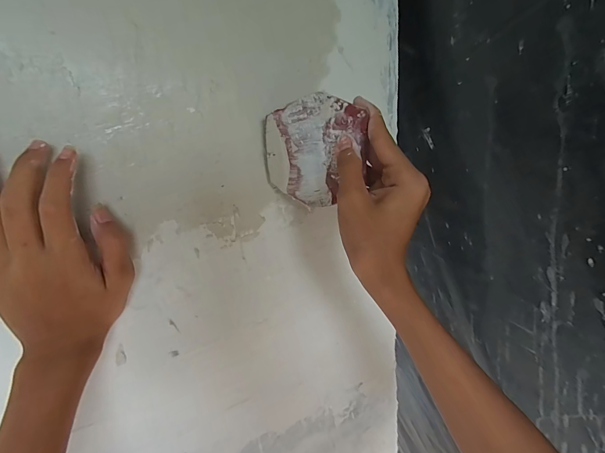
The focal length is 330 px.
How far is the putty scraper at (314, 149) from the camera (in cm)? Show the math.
Opposite edges: (317, 92), (317, 207)
Physical size: about 10.2 cm
Size in the image = 207 - 92 = 115 px
Depth = focal length * physical size / size in the image = 330 * 10.2 / 115 = 29.3 cm
